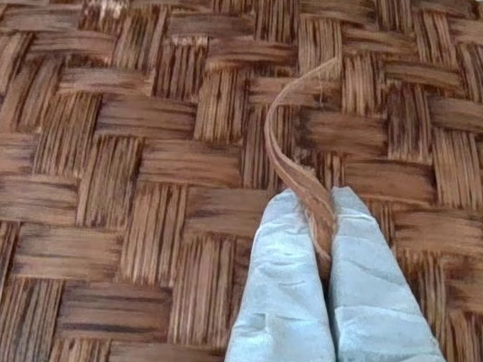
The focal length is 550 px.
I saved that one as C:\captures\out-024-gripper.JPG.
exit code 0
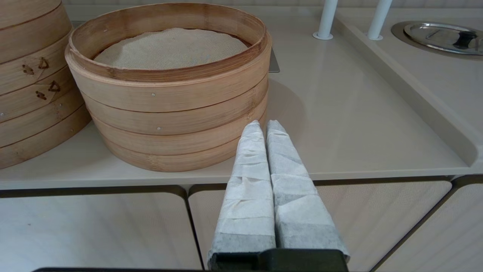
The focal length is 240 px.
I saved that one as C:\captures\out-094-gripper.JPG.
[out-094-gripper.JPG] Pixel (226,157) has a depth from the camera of 13.1 inches.
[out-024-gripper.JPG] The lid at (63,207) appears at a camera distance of 5.1 inches.
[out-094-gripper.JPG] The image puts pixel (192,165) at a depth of 12.5 inches.
